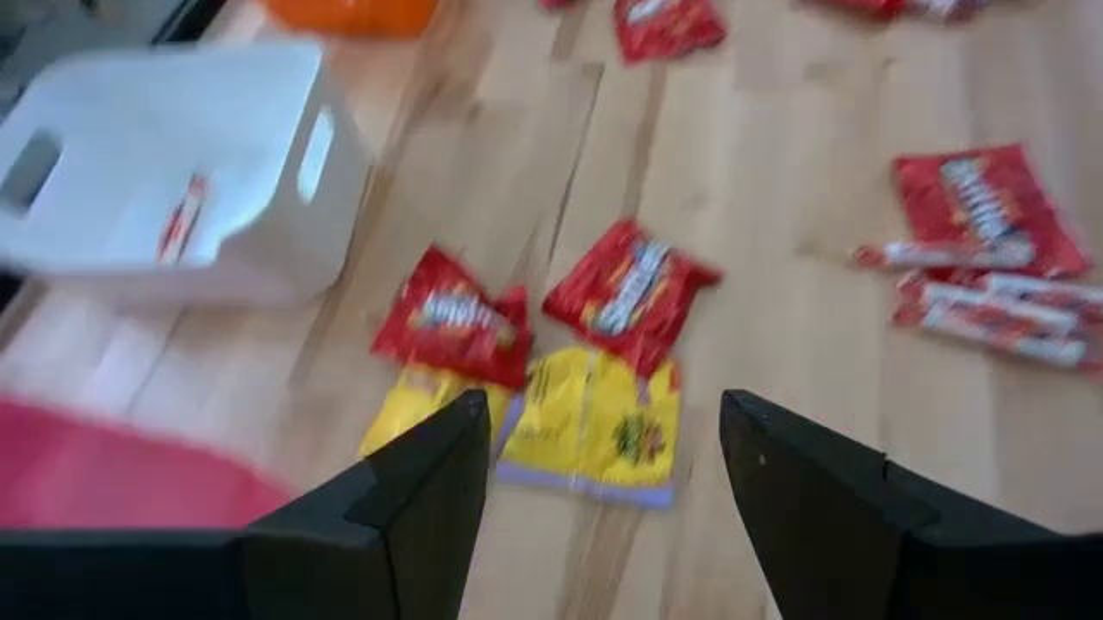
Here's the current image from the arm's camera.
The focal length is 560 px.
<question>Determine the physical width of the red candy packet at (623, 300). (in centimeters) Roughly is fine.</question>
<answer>7 cm</answer>
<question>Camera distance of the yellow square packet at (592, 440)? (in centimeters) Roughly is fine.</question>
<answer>26 cm</answer>
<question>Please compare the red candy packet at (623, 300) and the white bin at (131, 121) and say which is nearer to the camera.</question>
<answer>the red candy packet</answer>
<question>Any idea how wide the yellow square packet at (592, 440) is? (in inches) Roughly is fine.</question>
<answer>3 in</answer>
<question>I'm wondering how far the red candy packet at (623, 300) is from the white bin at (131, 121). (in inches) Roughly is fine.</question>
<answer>14 in</answer>
